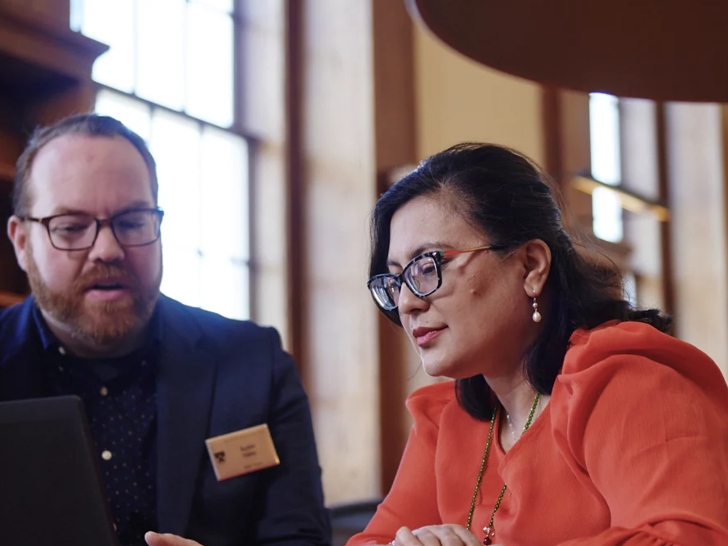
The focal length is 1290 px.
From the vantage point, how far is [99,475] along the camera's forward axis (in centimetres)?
124

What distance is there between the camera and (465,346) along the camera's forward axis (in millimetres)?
1820

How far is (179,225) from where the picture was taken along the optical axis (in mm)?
4989

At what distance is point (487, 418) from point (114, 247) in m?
0.77

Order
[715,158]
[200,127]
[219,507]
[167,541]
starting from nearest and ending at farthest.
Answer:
1. [167,541]
2. [219,507]
3. [200,127]
4. [715,158]

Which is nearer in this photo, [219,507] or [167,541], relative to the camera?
[167,541]

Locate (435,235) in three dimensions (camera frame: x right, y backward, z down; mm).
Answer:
(103, -1875, -54)

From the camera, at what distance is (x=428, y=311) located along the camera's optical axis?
1837mm

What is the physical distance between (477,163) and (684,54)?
94cm

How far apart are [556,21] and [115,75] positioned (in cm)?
404

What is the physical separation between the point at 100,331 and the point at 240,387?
27cm

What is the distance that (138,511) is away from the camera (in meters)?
2.22

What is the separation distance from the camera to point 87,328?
230 centimetres

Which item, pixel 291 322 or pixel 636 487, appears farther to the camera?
pixel 291 322

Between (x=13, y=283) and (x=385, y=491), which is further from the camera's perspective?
(x=385, y=491)

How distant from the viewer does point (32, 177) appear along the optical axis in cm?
242

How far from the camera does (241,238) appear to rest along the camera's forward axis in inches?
211

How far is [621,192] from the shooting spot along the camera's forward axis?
6794 mm

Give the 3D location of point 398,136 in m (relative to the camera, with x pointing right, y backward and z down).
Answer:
(0.15, -5.58, -0.59)

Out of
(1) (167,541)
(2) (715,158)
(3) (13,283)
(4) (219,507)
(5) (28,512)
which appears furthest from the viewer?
(2) (715,158)

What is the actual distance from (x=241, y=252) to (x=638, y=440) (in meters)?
3.97

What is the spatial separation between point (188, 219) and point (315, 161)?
0.70 metres

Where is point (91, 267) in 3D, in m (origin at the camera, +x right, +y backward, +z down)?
(-0.48, -2.29, -0.01)
